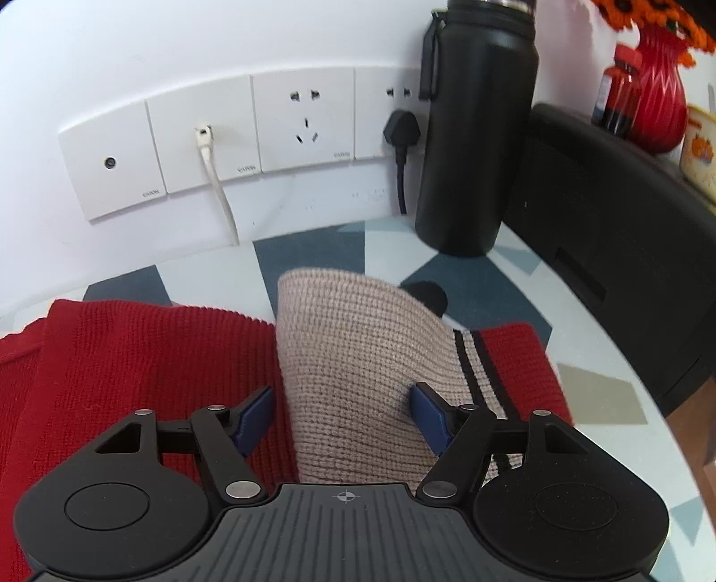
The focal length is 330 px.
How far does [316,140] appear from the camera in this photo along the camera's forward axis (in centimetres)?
26.4

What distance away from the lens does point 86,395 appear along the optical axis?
173mm

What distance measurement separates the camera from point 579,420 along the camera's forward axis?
17.2 cm

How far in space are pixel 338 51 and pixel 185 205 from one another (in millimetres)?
188

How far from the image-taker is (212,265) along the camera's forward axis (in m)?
0.283

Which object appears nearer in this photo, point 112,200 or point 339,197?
point 112,200

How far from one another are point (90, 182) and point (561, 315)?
16.49 inches

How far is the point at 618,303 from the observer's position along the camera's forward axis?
0.223 metres

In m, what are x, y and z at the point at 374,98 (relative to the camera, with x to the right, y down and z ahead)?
(0.031, -0.183, 0.250)

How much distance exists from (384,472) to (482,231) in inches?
8.89

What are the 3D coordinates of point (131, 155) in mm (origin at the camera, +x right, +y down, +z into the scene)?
(-171, -127, 218)

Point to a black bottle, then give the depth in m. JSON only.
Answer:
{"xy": [475, 134], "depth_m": 0.214}

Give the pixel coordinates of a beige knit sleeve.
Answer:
(358, 358)

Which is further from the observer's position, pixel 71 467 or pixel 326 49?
pixel 326 49

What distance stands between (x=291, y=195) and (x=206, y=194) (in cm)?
7.8

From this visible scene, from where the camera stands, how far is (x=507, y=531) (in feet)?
0.137

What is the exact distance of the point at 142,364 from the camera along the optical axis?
7.54 inches

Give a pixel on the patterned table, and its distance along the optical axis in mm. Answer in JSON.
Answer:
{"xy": [313, 255], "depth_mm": 287}

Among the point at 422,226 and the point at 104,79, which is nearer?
the point at 104,79

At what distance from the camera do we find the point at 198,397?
0.179m
